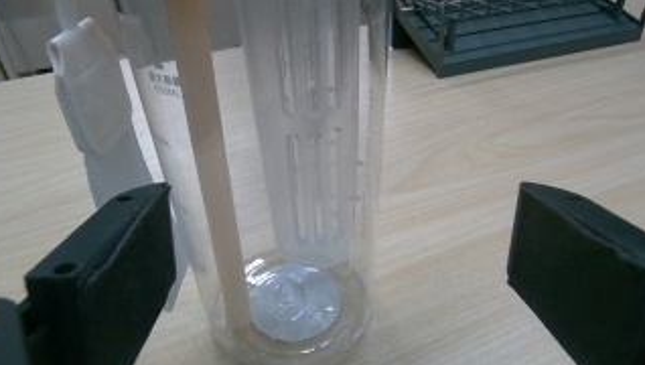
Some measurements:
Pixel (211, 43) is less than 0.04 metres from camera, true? No.
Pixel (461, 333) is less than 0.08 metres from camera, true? No.
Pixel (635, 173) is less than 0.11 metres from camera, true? No.
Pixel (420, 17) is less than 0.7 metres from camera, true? Yes.
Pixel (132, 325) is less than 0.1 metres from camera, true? Yes.
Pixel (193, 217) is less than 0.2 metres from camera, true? Yes.
